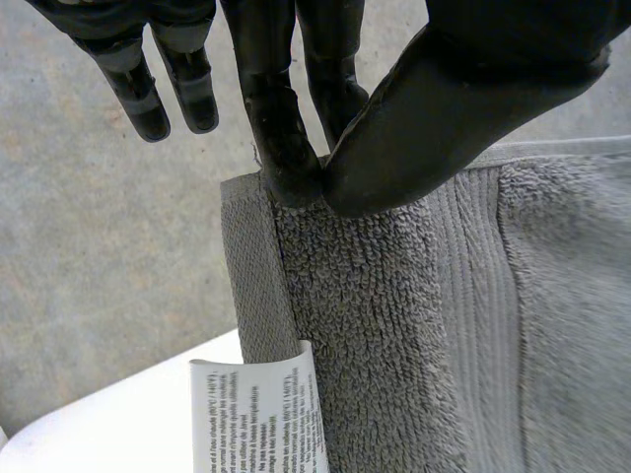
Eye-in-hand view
Depth to point (134, 225), please.
=> About 0.637 m.
Which is farther away in this picture, point (184, 196) or point (36, 453)?
=> Point (184, 196).
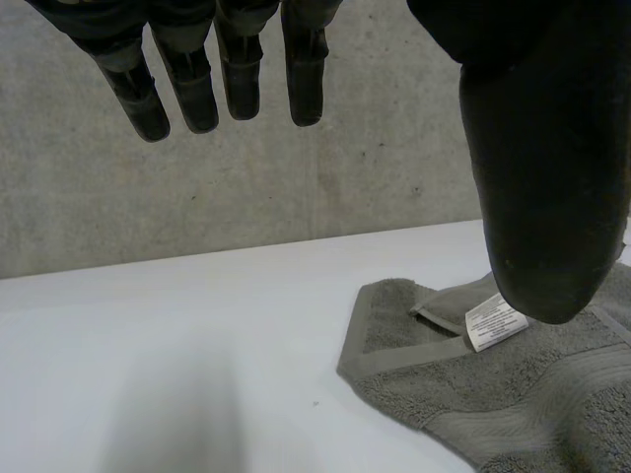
Depth to the towel seen at (512, 384), please.
=> About 0.282 m.
Which is farther away in this picture, point (29, 374) or point (456, 222)?
=> Point (456, 222).
